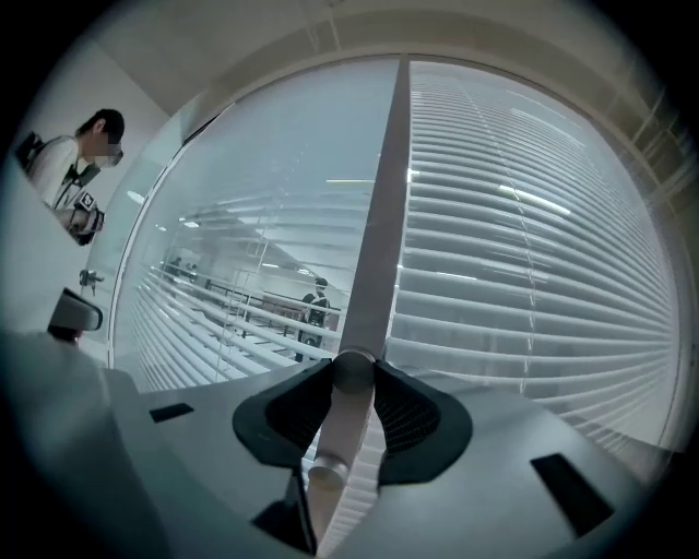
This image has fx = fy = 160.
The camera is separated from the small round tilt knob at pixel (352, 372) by 4.1in.
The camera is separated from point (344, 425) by 4.0in.
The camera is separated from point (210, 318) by 7.3in.
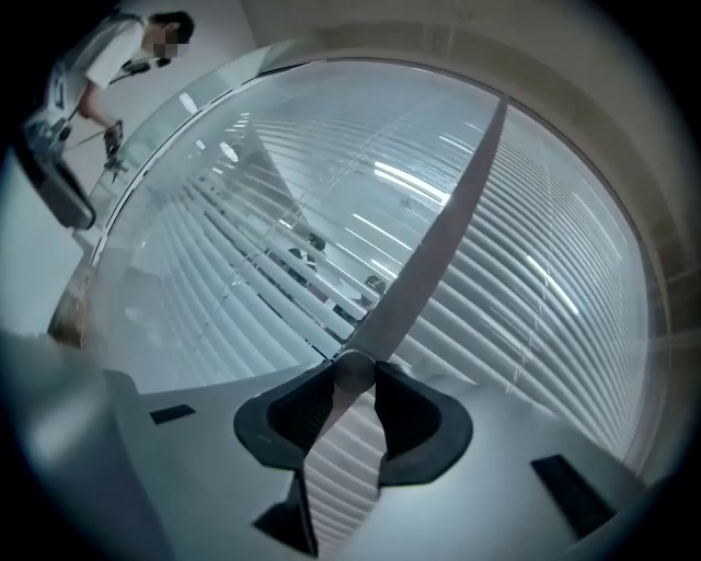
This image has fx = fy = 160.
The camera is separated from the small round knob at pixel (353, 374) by 4.1in.
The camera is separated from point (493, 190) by 6.2in.
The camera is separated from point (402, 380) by 3.1in.
